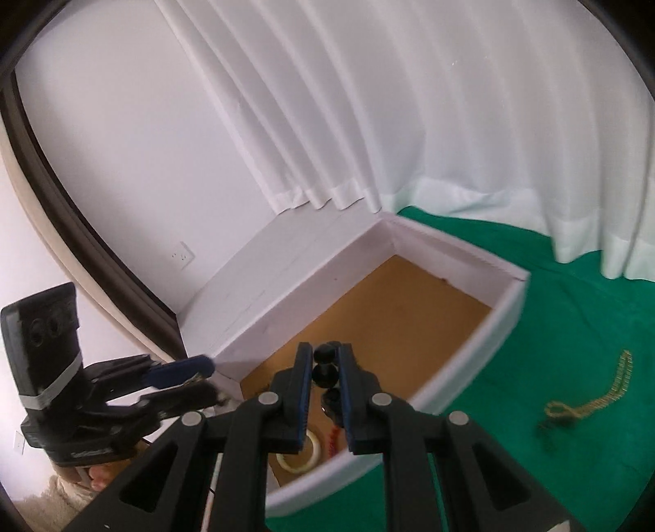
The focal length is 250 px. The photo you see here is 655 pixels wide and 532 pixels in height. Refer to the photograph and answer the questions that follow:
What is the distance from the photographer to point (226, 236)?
960 mm

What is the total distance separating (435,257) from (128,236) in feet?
3.221

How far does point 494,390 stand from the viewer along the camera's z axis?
26.9cm

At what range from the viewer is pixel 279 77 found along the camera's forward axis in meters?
0.533

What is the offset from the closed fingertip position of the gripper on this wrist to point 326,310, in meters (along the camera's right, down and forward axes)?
(0.004, 0.021, 0.391)

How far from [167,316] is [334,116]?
0.882 m

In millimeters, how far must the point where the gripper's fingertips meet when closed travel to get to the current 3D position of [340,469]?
184

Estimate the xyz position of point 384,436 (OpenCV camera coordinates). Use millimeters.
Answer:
(19, 47, 65)

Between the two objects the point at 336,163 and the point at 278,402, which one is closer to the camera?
the point at 278,402

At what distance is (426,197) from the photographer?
557 millimetres

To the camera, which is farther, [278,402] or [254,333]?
[254,333]

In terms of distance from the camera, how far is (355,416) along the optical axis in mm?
72

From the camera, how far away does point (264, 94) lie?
2.030 ft

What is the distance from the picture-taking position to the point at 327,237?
2.426 feet

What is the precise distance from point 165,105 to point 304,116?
0.580 m

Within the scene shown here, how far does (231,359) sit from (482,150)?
0.642 m

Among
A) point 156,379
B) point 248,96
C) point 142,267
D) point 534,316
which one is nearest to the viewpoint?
point 156,379

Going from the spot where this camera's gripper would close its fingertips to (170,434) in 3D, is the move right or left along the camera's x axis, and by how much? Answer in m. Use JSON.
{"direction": "left", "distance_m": 0.047}

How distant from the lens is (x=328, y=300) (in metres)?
0.511

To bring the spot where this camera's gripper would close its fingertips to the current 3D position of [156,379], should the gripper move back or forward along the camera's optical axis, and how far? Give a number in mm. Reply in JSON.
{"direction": "forward", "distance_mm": 23}

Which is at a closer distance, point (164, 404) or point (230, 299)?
point (164, 404)

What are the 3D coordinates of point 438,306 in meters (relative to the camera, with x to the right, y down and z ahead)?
(0.200, 0.041, 0.406)

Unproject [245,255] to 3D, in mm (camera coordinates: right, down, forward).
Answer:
(-302, -102, 927)

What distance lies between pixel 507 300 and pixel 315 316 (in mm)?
362

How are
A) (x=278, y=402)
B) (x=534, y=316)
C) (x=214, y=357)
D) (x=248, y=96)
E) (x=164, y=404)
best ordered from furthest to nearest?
(x=248, y=96)
(x=214, y=357)
(x=534, y=316)
(x=164, y=404)
(x=278, y=402)

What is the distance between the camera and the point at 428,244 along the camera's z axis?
411 mm

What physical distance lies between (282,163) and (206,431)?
96.6cm
